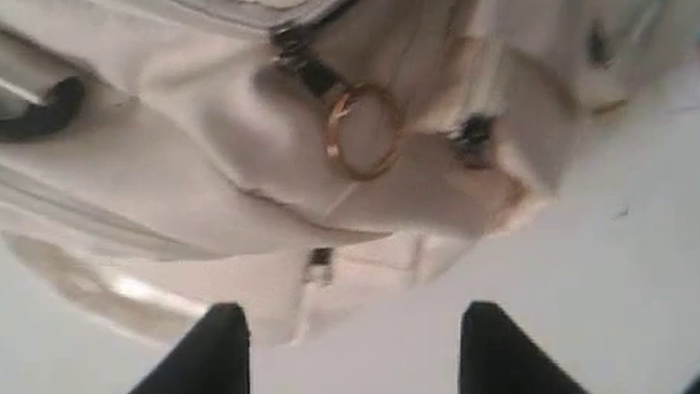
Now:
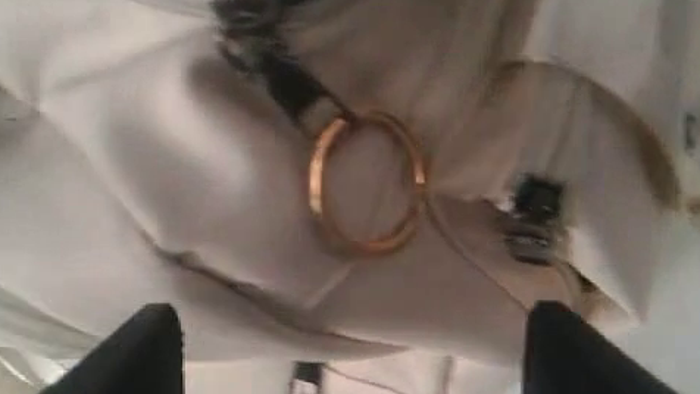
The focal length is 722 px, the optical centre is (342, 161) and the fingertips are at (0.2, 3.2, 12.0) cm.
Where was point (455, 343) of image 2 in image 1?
[424, 226]
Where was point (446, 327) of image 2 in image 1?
[418, 215]
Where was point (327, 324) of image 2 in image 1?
[339, 223]
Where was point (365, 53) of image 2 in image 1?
[361, 44]
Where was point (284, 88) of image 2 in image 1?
[312, 80]
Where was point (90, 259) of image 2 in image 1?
[193, 196]
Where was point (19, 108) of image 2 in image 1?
[123, 96]
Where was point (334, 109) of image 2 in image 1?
[343, 87]
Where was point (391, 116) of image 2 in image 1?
[379, 86]
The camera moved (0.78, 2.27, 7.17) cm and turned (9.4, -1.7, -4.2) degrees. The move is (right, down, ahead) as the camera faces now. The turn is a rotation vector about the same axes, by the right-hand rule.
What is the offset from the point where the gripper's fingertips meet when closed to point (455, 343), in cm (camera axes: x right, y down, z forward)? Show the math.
Match in image 1: (424, 226)
Lens distortion: small, but the point shifts too little to triangulate reliably
Depth ≈ 17.1 cm
Right of the camera = (x - centre x) · depth / focal length = (455 - 342) · 17.1 / 722 = 2.7 cm
Down from the camera = (y - centre y) · depth / focal length = (343 - 161) · 17.1 / 722 = 4.3 cm
From the fingertips = (right, down, depth) - fingertips = (2.7, 4.3, 17.1) - (0.2, 3.2, 12.0) = (2.5, 1.1, 5.1) cm
Between the fingers? no
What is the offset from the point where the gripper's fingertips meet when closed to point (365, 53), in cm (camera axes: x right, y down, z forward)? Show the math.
Match in image 1: (361, 44)
Lens distortion: small
With the camera's turn undone = (361, 44) rotated by (-9.4, 1.7, 4.2) degrees = (386, 166)
Parallax in y = 166 - 53 = 113 px
Pixels from centre = 166 - 161 = 5 px
Depth = (focal length · move down - pixels from centre · move ahead) / parallax = (722 · 2.27 - 5 · 7.17) / 113 = (1638.94 - 35.85) / 113 = 1603.09 / 113 = 14.2 cm
Right of the camera = (x - centre x) · depth / focal length = (365 - 342) · 14.2 / 722 = 0.5 cm
Down from the camera = (y - centre y) · depth / focal length = (53 - 161) · 14.2 / 722 = -2.1 cm
From the fingertips = (right, down, depth) - fingertips = (0.5, -2.1, 14.2) - (0.2, 3.2, 12.0) = (0.3, -5.3, 2.2) cm
Between the fingers? no
